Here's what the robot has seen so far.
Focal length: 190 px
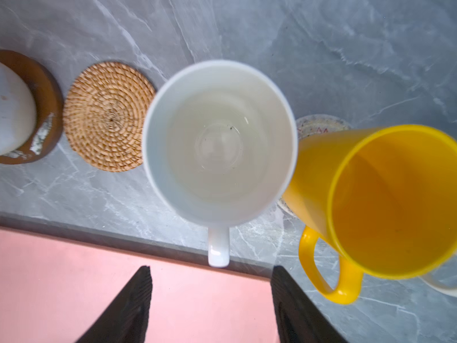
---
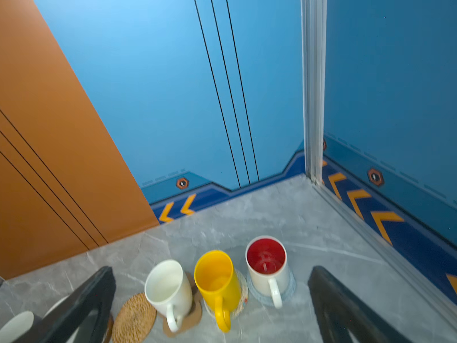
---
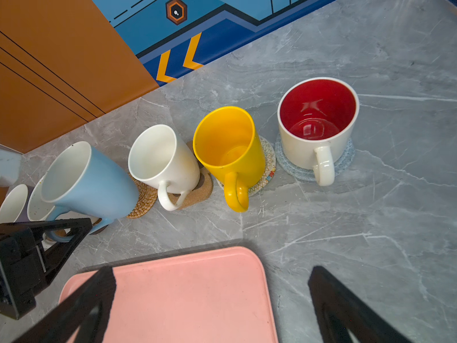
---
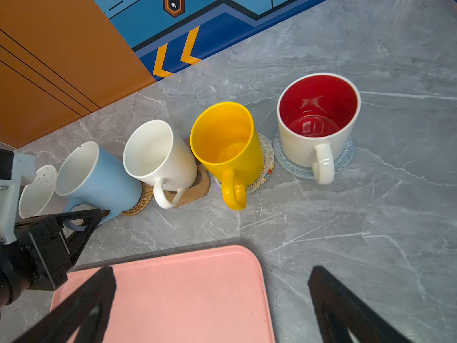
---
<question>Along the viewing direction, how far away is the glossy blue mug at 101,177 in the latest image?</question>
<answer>The depth of the glossy blue mug at 101,177 in the latest image is 27 cm.</answer>
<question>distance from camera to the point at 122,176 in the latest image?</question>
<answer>From the lens, the point at 122,176 in the latest image is about 30 cm away.</answer>
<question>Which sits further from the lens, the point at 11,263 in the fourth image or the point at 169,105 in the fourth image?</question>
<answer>Of the two, the point at 169,105 in the fourth image and the point at 11,263 in the fourth image, the farther is the point at 169,105 in the fourth image.</answer>
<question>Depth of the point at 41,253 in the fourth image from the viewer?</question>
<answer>The point at 41,253 in the fourth image has a depth from the camera of 18 cm.</answer>
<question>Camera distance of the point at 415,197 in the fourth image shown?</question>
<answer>The camera is separated from the point at 415,197 in the fourth image shown by 24 cm.</answer>
